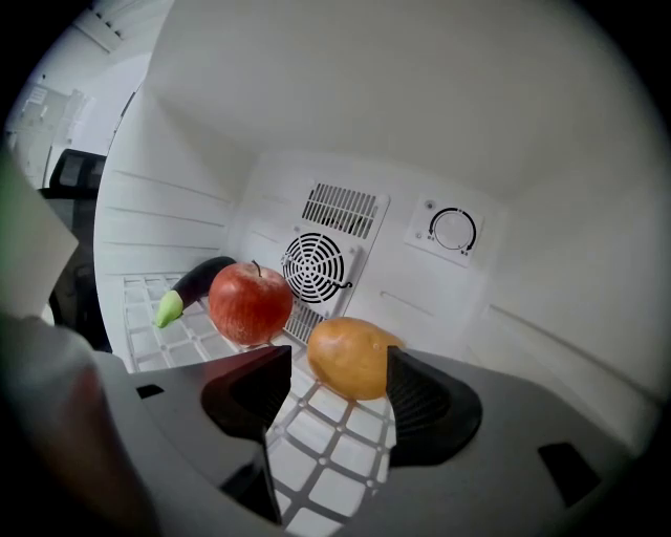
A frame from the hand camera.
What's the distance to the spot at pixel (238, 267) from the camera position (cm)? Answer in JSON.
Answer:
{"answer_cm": 13.0}
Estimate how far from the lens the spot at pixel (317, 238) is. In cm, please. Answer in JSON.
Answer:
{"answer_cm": 17.3}
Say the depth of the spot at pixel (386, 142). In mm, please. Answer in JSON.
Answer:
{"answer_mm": 116}
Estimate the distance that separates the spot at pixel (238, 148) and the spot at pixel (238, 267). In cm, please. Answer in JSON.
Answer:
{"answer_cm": 19.7}
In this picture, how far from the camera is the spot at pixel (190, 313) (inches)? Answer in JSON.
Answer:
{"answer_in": 5.1}
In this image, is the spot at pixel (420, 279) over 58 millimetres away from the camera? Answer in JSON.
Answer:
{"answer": true}
